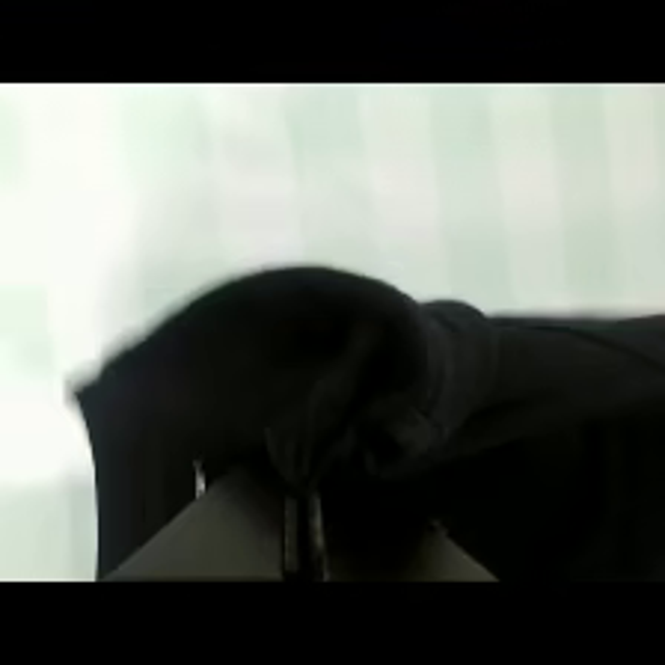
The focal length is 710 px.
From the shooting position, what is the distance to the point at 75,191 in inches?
11.56

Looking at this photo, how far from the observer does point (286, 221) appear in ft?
1.073

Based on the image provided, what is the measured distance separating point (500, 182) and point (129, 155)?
18.8 centimetres

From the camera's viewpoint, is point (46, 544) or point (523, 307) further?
point (523, 307)

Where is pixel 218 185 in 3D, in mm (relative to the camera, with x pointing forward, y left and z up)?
(316, 41, 70)

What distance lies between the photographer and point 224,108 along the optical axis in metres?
0.317

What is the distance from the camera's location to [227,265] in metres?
0.317

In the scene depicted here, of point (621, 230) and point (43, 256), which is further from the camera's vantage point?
point (621, 230)

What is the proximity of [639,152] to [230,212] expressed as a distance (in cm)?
24.2

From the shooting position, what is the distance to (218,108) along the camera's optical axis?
12.42 inches

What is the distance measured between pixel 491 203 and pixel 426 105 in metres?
0.060

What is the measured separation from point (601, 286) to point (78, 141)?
27.9cm

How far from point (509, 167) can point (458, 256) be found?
57 mm

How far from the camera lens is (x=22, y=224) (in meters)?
0.287

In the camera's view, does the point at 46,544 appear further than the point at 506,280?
No

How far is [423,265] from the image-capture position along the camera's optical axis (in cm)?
35.3

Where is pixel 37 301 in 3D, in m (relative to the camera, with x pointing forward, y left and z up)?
(0.288, 0.110, 0.017)

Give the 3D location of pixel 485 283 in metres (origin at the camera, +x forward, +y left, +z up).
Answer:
(0.366, -0.090, 0.031)

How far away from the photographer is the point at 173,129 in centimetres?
30.9

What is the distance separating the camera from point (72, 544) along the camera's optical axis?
292 millimetres

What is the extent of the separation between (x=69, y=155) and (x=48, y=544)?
0.159 metres
